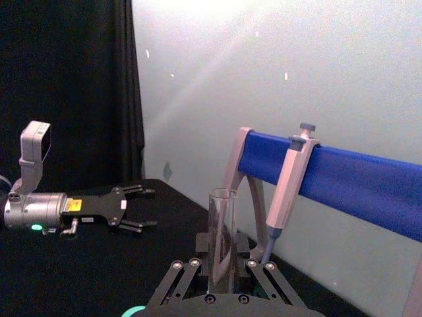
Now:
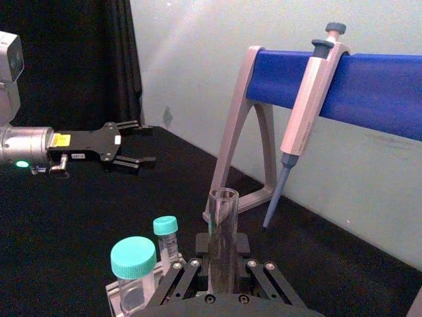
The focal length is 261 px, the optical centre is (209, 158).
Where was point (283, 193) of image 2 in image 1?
[274, 252]
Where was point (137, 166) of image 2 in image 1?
[140, 230]
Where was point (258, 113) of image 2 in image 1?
[249, 182]
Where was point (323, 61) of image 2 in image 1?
[298, 153]
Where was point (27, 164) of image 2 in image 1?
[40, 227]
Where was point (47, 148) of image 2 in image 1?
[60, 213]
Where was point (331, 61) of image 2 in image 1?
[305, 152]
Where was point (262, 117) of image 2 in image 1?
[253, 185]
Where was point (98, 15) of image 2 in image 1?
[109, 81]
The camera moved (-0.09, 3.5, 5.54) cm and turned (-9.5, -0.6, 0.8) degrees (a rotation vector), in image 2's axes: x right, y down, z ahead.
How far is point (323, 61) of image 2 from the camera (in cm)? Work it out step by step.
Match in image 1: (298, 153)
Lens distortion: small
Without the rotation = (298, 153) rotated by (9.5, 0.6, -0.8) degrees = (302, 108)
Shift in y = 108 - 61 = 47 px
Pixels from centre = 108 - 158 = -50 px
Depth = (focal length * move down - pixels from centre * move ahead) / shift = (261 * 3.5 - (-50) * 5.54) / 47 = (913.5 - (-277)) / 47 = 1190.5 / 47 = 25.3 cm
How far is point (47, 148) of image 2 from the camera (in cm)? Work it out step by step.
Match in image 1: (60, 213)
Lens distortion: small
Without the rotation = (60, 213) rotated by (9.5, 0.6, -0.8) degrees = (67, 171)
Shift in y = 171 - 148 = 23 px
Pixels from centre = 171 - 158 = 13 px
Depth = (focal length * move down - pixels from centre * move ahead) / shift = (261 * 3.5 - 13 * 5.54) / 23 = (913.5 - 72.02) / 23 = 841.48 / 23 = 36.6 cm
